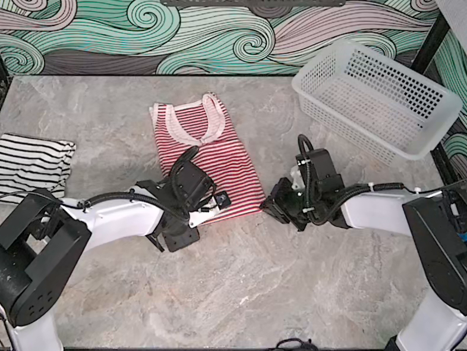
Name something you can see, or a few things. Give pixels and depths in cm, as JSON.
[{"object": "white plastic laundry basket", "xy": [386, 105], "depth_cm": 115.8}]
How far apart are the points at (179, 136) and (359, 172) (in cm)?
44.5
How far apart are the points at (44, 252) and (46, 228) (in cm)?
5.4
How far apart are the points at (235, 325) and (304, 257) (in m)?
0.200
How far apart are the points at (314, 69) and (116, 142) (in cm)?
54.7
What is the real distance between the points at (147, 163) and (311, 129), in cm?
42.9
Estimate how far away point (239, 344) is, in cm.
79.5
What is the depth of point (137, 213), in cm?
61.0
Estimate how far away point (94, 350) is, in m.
0.799
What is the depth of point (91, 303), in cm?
84.3
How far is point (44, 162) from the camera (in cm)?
103.2
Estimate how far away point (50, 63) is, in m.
1.249
